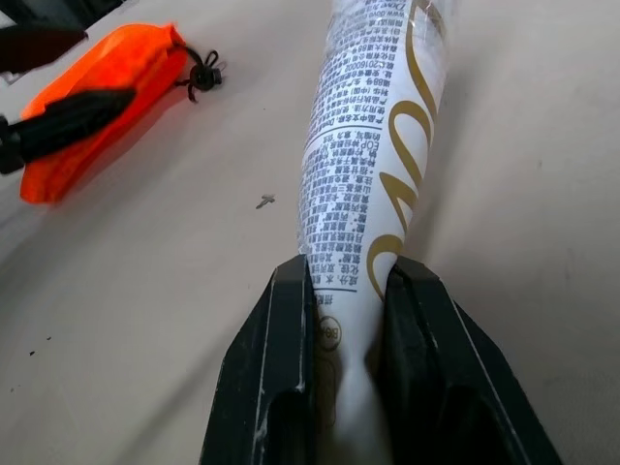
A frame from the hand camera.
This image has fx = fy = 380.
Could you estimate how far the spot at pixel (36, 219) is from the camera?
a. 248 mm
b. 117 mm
a

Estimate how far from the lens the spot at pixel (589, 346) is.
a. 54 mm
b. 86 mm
b

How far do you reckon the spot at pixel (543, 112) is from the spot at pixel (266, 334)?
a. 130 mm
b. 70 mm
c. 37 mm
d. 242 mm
a

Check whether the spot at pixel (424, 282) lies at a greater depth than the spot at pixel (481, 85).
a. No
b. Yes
a

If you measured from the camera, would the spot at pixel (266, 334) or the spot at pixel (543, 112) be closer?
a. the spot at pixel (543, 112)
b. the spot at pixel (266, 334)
b

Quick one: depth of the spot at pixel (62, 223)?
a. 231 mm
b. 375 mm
a

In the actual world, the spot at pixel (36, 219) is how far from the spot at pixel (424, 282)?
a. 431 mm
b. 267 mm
b

